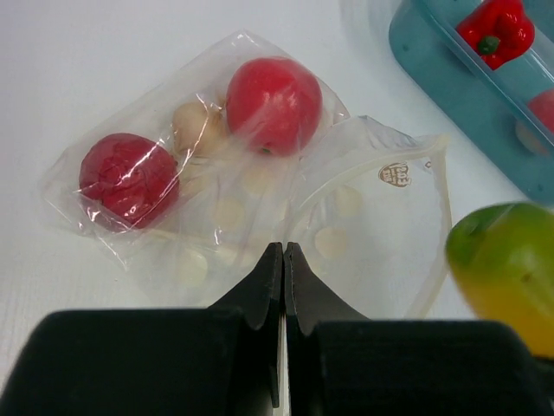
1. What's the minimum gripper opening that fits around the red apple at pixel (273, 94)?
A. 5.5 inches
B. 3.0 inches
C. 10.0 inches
B.
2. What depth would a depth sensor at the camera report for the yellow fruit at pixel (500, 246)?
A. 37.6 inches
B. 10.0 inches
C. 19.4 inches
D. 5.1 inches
D.
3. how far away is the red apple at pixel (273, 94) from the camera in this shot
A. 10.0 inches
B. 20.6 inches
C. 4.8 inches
A.
